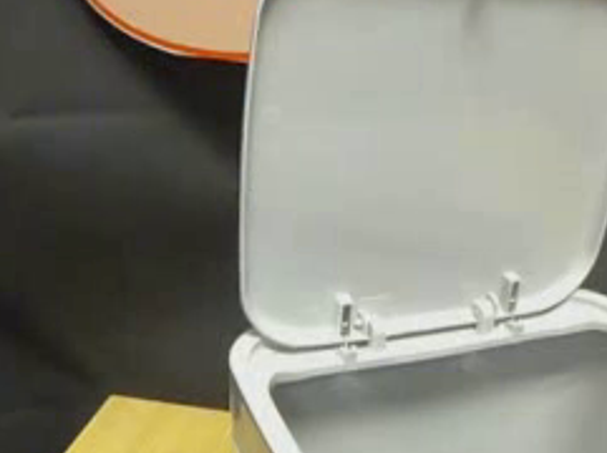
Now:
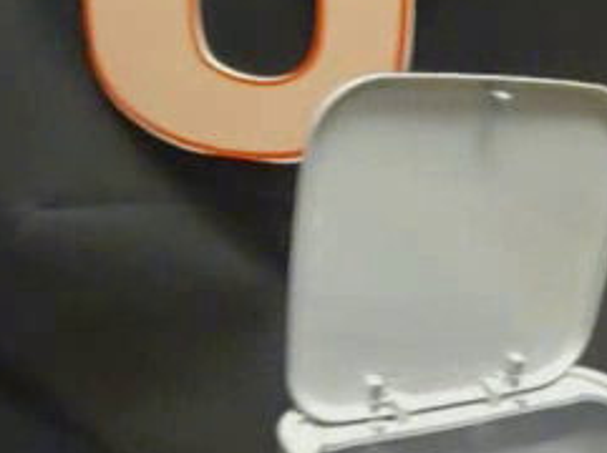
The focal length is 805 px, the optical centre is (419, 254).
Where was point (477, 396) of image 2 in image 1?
[465, 320]
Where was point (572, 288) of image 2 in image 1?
[578, 198]
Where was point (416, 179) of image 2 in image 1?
[392, 63]
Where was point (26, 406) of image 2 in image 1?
[1, 332]
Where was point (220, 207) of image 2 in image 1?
[200, 112]
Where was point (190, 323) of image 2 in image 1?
[166, 239]
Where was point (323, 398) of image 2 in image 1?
[283, 319]
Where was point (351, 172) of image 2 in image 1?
[314, 51]
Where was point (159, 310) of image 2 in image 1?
[139, 230]
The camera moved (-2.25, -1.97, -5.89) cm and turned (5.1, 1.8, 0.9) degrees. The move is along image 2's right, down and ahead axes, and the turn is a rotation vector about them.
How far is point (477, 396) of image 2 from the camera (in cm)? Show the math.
Same point in image 1: (465, 320)
Lens distortion: too large to triangulate
Estimated depth ~ 48.9 cm
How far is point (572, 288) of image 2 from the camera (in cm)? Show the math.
Same point in image 1: (578, 198)
Lens distortion: too large to triangulate
Estimated depth ~ 49.4 cm
